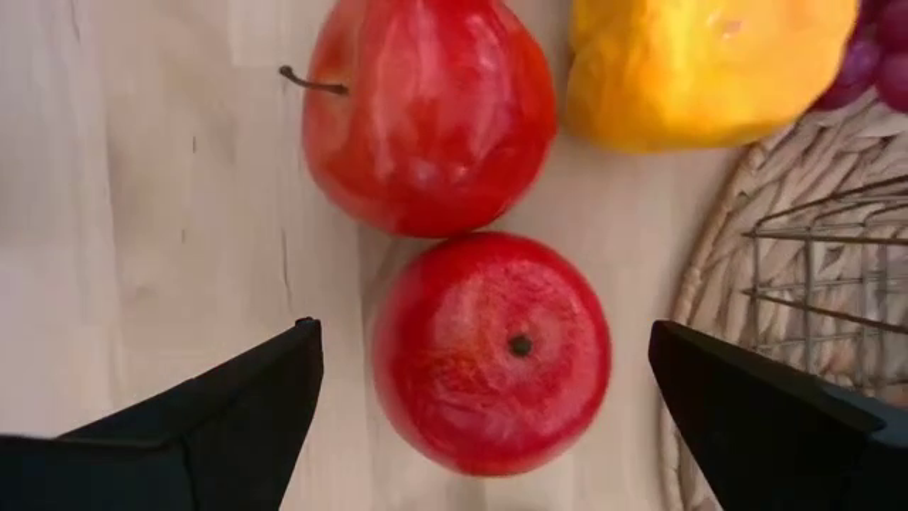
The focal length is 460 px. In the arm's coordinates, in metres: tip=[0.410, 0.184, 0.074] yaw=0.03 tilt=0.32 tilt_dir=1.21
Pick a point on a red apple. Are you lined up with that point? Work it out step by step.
Red apple: pixel (491, 352)
Spot straight below the gripper: (482, 324)
Error right in the image ~ 0.003 m
Error up in the image ~ -0.008 m
Image right, in the arm's axes = (cos(yaw), sin(yaw)) = (cos(0.03), sin(0.03)) = (1.000, 0.030)
Image up, in the arm's axes = (-sin(yaw), cos(yaw)) = (-0.030, 1.000)
Move = error right * image right + error up * image up = 0.003 * (1.000, 0.030) + (-0.008) * (-0.030, 1.000) = (0.003, -0.008) m
New position = tip + move = (0.410, 0.184) + (0.003, -0.008) = (0.413, 0.176) m
Length of the move = sqrt(0.003**2 + (-0.008)**2) = 0.009 m
Lined up (within 0.02 m)? 0.009 < 0.02, so yes
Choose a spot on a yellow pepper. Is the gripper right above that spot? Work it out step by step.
Yellow pepper: pixel (710, 64)
Spot straight below the gripper: (482, 324)
Error right in the image ~ 0.065 m
Error up in the image ~ 0.072 m
Image right, in the arm's axes = (cos(yaw), sin(yaw)) = (cos(0.03), sin(0.03)) = (1.000, 0.030)
Image up, in the arm's axes = (-sin(yaw), cos(yaw)) = (-0.030, 1.000)
Move = error right * image right + error up * image up = 0.065 * (1.000, 0.030) + 0.072 * (-0.030, 1.000) = (0.063, 0.074) m
New position = tip + move = (0.410, 0.184) + (0.063, 0.074) = (0.473, 0.258) m
Length of the move = sqrt(0.063**2 + 0.074**2) = 0.097 m
Lined up (within 0.02 m)? 0.097 >= 0.02, so no
